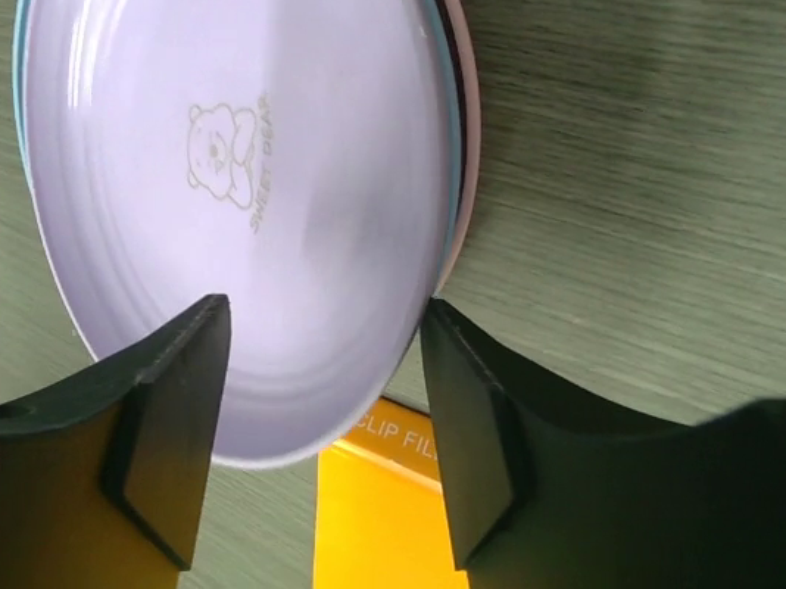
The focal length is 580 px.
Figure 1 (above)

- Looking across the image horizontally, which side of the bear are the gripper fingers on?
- Right.
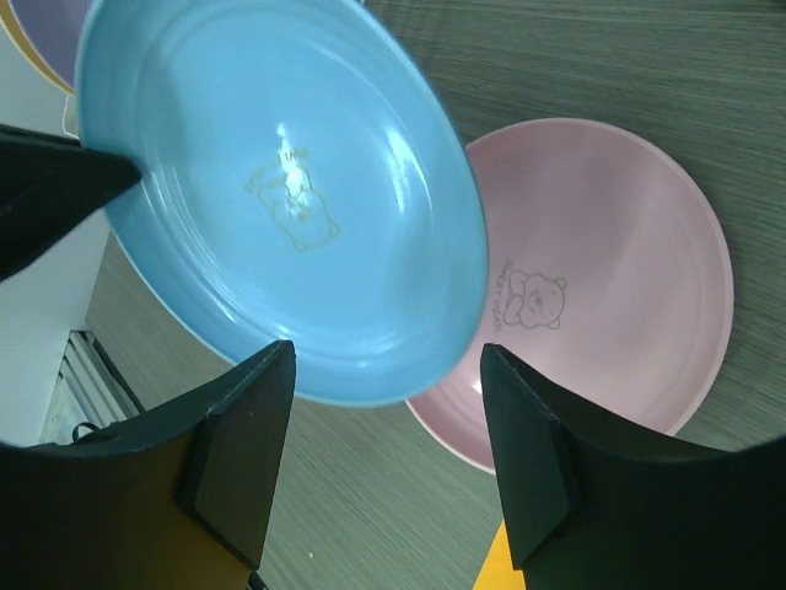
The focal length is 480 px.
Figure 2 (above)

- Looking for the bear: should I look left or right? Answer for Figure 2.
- Right.
